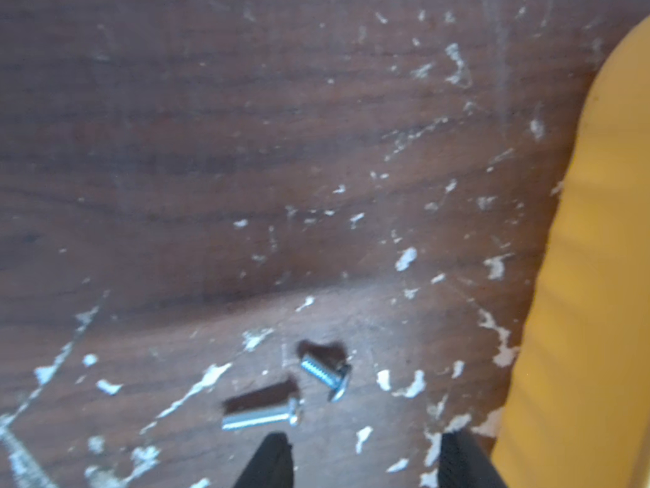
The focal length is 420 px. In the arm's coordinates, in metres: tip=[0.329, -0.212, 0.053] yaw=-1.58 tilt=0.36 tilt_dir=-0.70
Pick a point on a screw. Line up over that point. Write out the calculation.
Screw: at (287, 412)
Where the gripper would land: (333, 366)
Gap right in the image ≈ -0.015 m
Gap up in the image ≈ -0.014 m
Image right, in the arm's axes = (cos(yaw), sin(yaw)) = (cos(-1.58), sin(-1.58)) = (-0.009, -1.000)
Image up, in the arm's axes = (-sin(yaw), cos(yaw)) = (1.000, -0.009)
Move = gap right × image right + gap up × image up = -0.015 × (-0.009, -1.000) + (-0.014) × (1.000, -0.009) = (-0.014, 0.015) m
New position = tip + move = (0.329, -0.212) + (-0.014, 0.015) = (0.315, -0.197) m
Distance to move = √((-0.014)² + 0.015²) = 0.021 m
Lined up to begin with (within 0.02 m)? 0.021 ≥ 0.02, so no
